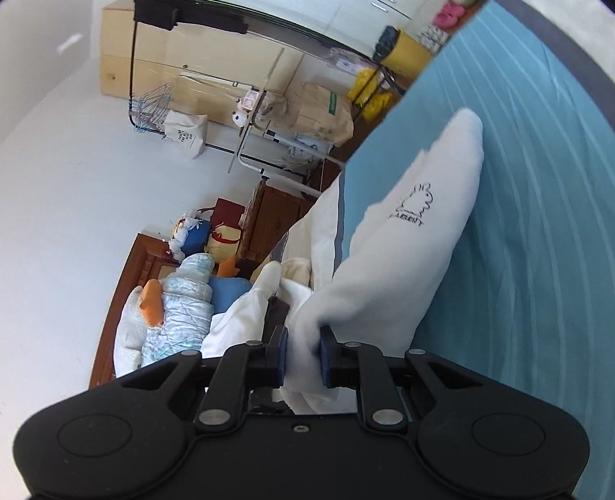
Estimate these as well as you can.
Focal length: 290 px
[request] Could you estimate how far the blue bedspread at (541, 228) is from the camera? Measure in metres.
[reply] It's roughly 0.178 metres from the lens.
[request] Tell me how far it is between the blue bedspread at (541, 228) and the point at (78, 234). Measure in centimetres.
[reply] About 187.2 centimetres apart.
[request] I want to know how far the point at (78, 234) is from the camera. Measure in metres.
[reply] Roughly 1.303 metres.
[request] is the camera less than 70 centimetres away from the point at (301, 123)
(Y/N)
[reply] N.
